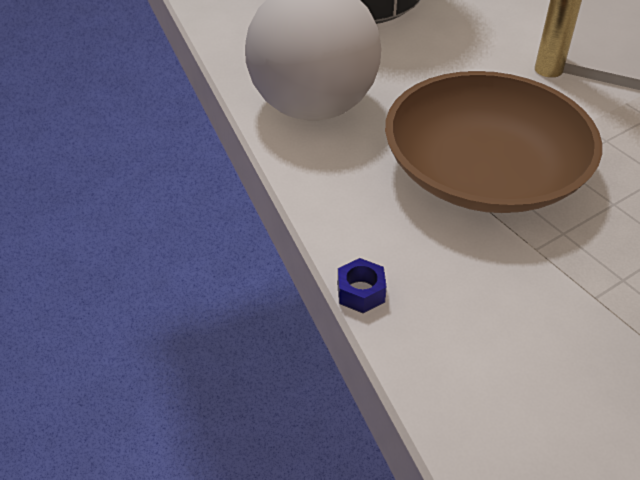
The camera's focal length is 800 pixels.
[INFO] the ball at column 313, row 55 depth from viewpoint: 306 millimeters
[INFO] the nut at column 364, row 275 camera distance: 279 millimeters
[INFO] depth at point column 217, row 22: 403 millimeters
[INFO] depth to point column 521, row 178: 314 millimeters
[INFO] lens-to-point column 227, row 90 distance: 362 millimeters
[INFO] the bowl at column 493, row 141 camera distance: 330 millimeters
